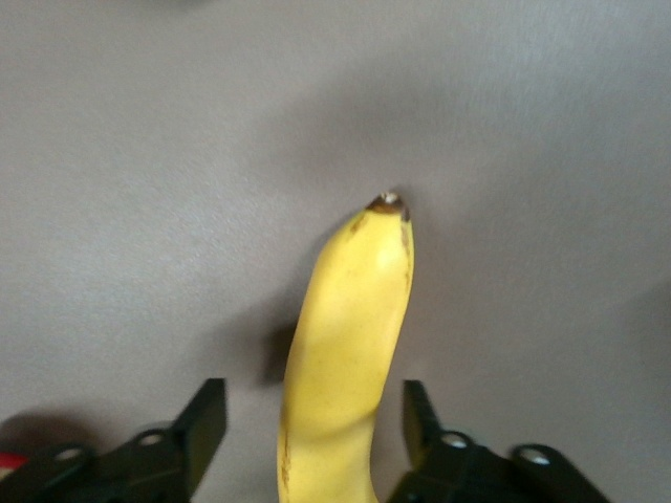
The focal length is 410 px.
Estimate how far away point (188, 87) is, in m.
0.155
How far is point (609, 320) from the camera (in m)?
0.171
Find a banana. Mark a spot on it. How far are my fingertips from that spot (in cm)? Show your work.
Where the fingertips would meet: pixel (313, 409), depth ≈ 16.4 cm
Banana: pixel (350, 320), depth ≈ 13.6 cm
Ahead = object depth − fingertip depth = 13.6 − 16.4 = -2.8 cm
Right of the fingertips ≈ 1.4 cm
Down from the fingertips ≈ -4.1 cm
Total distance = √(ahead² + right² + down²) = √((-2.8)² + 1.4² + (-4.1)²) = 5.2 cm
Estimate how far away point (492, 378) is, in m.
0.176
